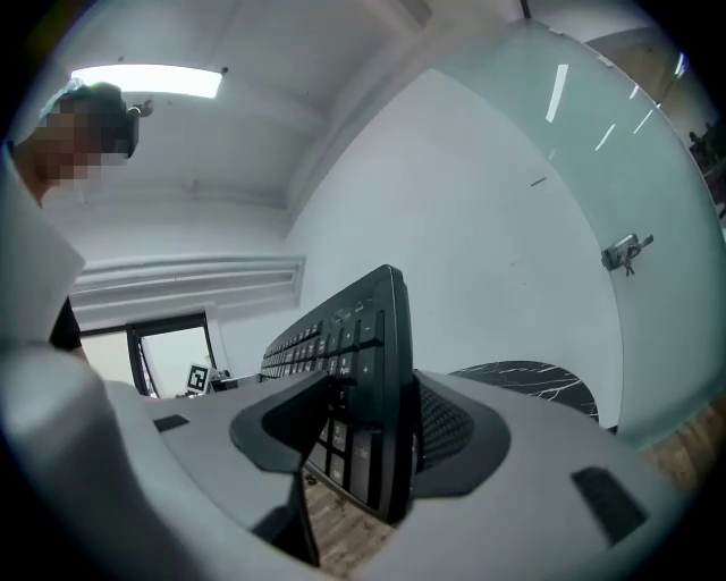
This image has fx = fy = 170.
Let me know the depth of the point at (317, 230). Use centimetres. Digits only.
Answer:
163.5
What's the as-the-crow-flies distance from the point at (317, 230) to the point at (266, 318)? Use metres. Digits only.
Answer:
1.139
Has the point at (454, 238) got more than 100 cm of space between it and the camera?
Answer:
No.
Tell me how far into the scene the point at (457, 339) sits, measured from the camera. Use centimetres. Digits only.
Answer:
84.0
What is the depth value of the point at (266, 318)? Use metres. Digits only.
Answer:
1.786
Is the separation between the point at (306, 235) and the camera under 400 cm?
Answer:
Yes.
